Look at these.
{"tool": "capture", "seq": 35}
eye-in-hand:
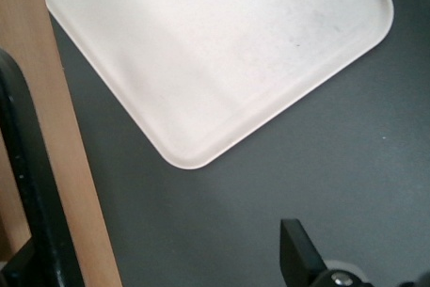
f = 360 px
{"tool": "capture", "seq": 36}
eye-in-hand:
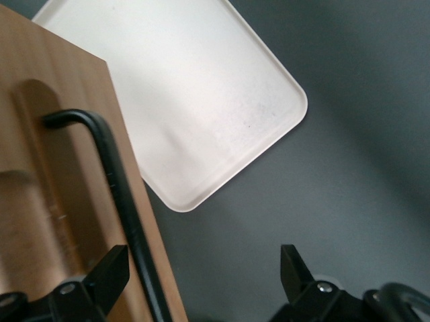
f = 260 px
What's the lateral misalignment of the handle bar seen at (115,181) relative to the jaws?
5cm left
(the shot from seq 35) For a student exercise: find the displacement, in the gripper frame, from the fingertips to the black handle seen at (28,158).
4cm left / 4cm up / 4cm back
